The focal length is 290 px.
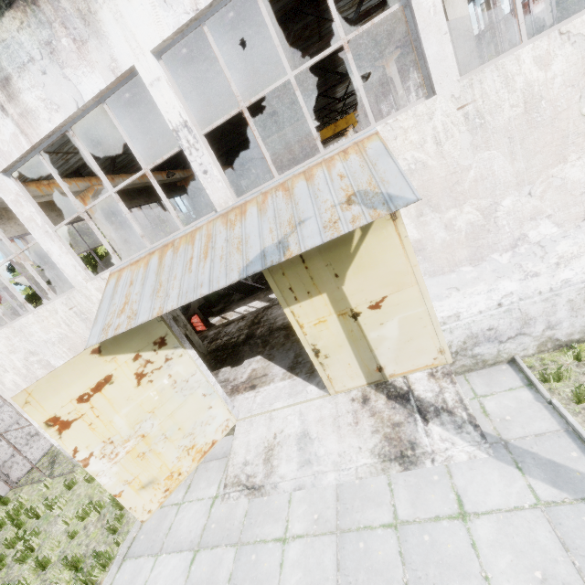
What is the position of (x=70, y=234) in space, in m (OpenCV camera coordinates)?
(-17.20, -4.51, 22.70)

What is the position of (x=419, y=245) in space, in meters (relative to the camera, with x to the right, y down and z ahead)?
(2.35, -0.87, 5.43)

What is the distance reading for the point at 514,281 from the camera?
5477mm

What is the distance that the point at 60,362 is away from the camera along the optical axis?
7.94 meters

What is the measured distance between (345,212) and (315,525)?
5.34 metres

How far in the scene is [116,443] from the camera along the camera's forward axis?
20.1ft

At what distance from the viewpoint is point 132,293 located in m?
5.57

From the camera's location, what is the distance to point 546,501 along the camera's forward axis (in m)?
4.05

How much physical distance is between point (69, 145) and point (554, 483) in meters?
15.9

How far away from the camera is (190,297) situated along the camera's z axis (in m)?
4.69

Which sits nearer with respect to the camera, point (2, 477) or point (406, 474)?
point (406, 474)

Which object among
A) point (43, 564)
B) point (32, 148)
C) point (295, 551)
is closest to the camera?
point (295, 551)

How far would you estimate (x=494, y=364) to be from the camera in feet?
20.5

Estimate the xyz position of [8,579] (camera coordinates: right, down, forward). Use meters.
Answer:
(-7.19, 7.29, 7.41)

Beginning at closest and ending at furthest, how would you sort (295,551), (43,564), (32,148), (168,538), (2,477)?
1. (295,551)
2. (32,148)
3. (168,538)
4. (43,564)
5. (2,477)

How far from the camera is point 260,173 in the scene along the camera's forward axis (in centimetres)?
2447

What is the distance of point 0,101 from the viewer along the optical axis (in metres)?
5.32

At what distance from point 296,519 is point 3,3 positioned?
395 inches

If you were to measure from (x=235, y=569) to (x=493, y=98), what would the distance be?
28.8 feet

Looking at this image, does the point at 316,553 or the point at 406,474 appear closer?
the point at 316,553

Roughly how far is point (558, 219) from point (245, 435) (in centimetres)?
798

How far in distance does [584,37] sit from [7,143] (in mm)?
9629

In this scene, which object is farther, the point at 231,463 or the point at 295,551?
the point at 231,463
